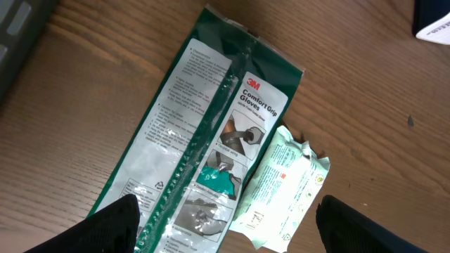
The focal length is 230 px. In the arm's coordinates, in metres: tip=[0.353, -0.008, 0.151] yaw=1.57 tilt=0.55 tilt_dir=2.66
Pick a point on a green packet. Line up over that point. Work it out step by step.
Green packet: at (199, 143)
Where the gripper would land: (186, 162)
Error right in the image ≈ 0.013 m
Error up in the image ≈ 0.020 m
Image right, in the arm's axes = (cos(yaw), sin(yaw)) = (cos(1.57), sin(1.57)) = (0.001, 1.000)
Image up, in the arm's axes = (-sin(yaw), cos(yaw)) = (-1.000, 0.001)
Move = error right · image right + error up · image up = 0.013 · (0.001, 1.000) + 0.020 · (-1.000, 0.001) = (-0.020, 0.013) m
New position = tip + move = (0.353, -0.008) + (-0.020, 0.013) = (0.333, 0.005) m
Length of the move = √((-0.020)² + 0.013²) = 0.024 m
Already lined up (within 0.02 m)? 0.024 ≥ 0.02, so no
